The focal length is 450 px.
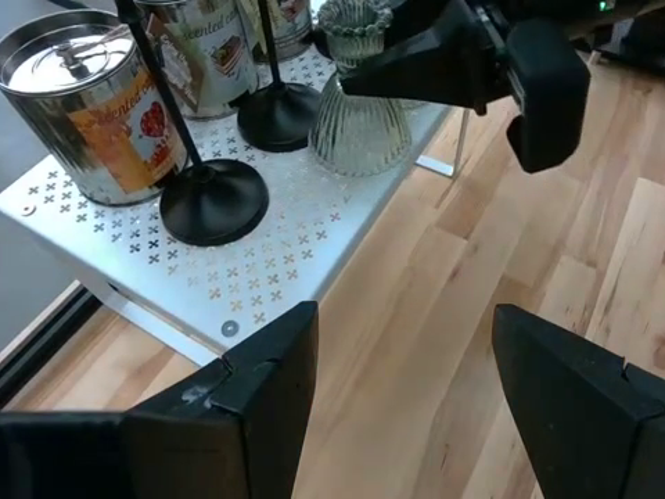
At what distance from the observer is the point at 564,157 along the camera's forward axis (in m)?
0.204

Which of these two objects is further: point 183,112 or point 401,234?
point 401,234

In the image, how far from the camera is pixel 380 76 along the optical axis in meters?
0.243

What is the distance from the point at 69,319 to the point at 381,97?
355mm

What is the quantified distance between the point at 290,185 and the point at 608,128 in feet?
1.451

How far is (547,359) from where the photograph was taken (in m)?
0.077

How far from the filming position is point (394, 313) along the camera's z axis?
1.371 feet

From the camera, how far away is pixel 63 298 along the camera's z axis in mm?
441

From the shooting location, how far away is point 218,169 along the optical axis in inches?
11.73

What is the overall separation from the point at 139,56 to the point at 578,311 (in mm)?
403

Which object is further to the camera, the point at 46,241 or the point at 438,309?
the point at 438,309

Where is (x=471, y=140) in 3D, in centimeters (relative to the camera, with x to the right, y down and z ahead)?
(16.9, -13.1, 53.0)

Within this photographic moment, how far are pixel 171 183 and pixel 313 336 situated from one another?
0.238m

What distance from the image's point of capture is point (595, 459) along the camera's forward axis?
64 millimetres

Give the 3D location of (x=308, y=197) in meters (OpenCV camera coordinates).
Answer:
(-0.015, -0.034, 0.300)

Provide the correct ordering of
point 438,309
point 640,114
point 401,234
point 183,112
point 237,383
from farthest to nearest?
point 640,114 > point 401,234 > point 438,309 > point 183,112 > point 237,383

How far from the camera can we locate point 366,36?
0.238 meters
